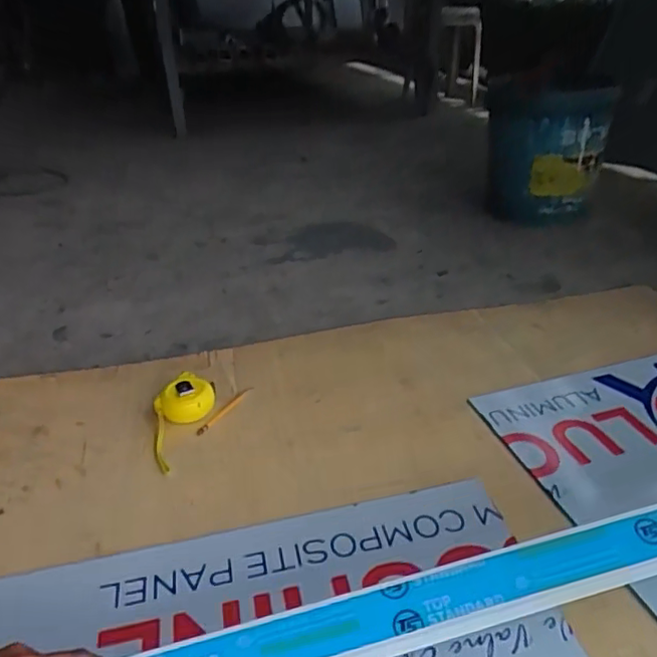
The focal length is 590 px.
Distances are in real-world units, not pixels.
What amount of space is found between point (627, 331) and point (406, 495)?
0.508 m

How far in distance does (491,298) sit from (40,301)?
0.933 meters

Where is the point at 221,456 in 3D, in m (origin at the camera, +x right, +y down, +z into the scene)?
(-0.142, 0.170, 0.781)

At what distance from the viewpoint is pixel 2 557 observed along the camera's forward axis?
2.122 ft

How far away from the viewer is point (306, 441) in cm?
79.1

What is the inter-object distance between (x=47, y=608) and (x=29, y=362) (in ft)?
1.754

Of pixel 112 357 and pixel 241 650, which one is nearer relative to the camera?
pixel 241 650

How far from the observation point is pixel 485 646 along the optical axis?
534 millimetres

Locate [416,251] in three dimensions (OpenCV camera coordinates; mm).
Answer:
(194, -170, 1300)

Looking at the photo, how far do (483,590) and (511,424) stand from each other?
340 millimetres

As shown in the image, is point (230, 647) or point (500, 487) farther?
point (500, 487)

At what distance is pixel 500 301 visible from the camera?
1131 millimetres

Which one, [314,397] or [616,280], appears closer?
[314,397]

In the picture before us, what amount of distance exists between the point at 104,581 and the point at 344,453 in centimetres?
31.2

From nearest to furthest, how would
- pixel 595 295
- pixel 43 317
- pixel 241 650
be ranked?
pixel 241 650, pixel 595 295, pixel 43 317

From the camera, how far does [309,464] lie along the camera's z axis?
0.755m

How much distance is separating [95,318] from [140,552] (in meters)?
0.607

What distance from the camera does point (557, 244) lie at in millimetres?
1411

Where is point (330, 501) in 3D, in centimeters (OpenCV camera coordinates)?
(0.2, 20.5, 69.5)

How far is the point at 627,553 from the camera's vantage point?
510 mm

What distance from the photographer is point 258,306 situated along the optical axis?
1.113 m

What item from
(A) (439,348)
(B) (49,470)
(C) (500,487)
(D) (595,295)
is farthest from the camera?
(D) (595,295)

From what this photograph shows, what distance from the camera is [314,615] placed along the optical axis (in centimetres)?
48.4
